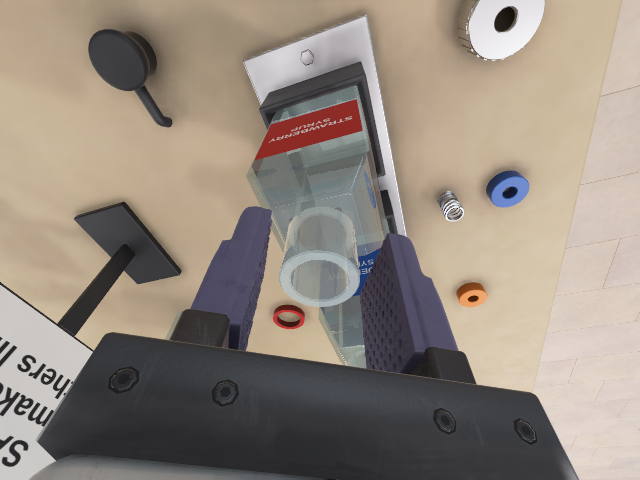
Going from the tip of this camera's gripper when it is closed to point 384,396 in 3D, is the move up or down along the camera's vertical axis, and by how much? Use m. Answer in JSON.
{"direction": "down", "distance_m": 0.025}

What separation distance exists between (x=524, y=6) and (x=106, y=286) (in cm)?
38.5

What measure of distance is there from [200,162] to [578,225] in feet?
4.72

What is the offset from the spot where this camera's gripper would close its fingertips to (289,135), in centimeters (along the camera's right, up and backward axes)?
(-1.6, 6.0, -2.8)

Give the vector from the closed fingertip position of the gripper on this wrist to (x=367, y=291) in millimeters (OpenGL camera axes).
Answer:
(20, -15, -1)

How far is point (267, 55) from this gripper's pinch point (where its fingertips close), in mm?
163

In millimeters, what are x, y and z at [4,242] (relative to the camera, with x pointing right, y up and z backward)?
(-349, -3, -344)

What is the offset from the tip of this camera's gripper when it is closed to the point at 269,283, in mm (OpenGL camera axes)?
(-60, -45, -239)

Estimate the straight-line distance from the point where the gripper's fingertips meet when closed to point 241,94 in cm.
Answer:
17.0

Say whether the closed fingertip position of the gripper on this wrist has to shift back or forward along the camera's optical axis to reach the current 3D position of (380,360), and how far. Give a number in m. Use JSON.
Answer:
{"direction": "back", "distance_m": 0.028}

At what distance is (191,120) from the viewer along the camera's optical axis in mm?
251

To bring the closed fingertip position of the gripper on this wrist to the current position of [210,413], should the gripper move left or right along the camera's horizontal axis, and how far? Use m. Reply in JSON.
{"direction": "left", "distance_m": 0.019}

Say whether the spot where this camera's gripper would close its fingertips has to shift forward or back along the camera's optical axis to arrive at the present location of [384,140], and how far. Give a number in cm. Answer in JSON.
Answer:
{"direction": "forward", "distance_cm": 11.8}

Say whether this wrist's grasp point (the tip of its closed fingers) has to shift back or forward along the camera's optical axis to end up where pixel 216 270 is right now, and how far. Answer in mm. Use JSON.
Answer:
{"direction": "back", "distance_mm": 44}

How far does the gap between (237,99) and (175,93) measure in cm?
4.8

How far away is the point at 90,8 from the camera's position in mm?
207

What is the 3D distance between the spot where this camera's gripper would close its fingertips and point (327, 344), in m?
0.35

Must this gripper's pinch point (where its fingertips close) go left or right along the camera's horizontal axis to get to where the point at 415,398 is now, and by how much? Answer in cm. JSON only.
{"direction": "right", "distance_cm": 1.9}

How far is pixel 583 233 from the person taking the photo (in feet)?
4.01

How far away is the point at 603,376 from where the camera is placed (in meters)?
1.88
